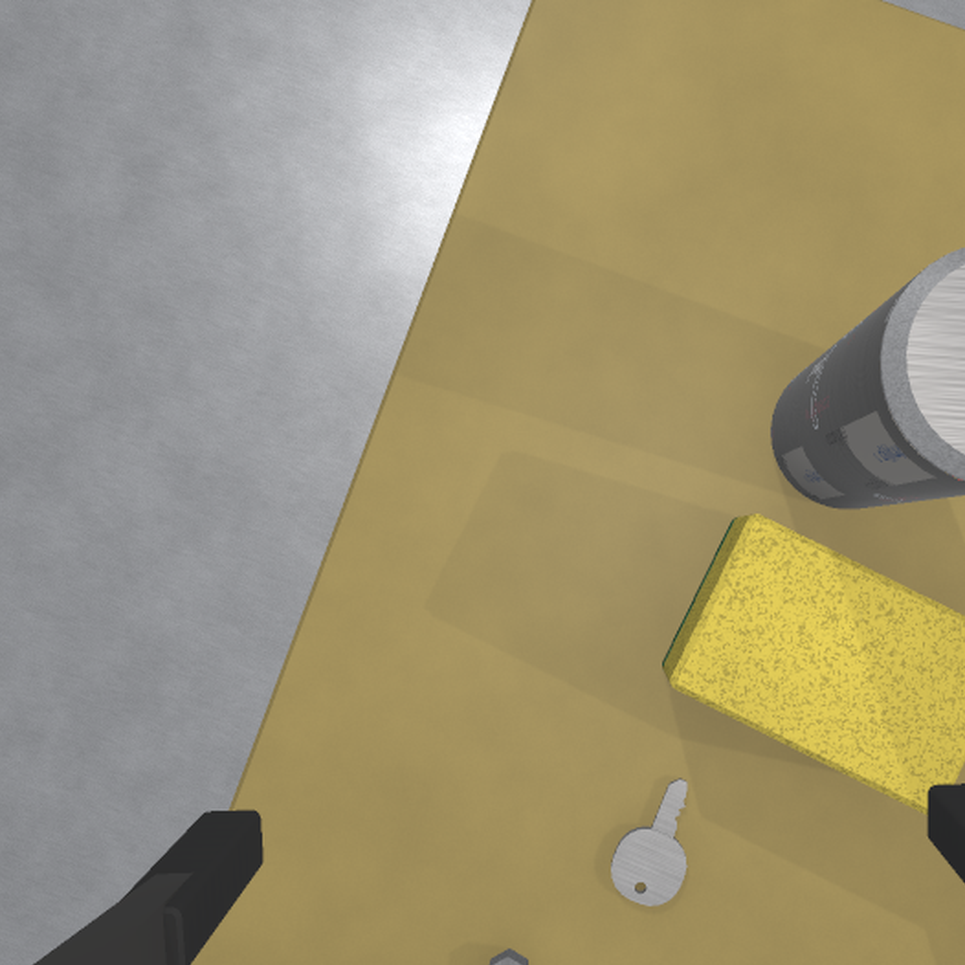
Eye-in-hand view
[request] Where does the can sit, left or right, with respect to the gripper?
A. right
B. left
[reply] A
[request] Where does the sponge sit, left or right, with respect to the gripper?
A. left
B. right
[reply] B
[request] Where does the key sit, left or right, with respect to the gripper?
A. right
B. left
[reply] A
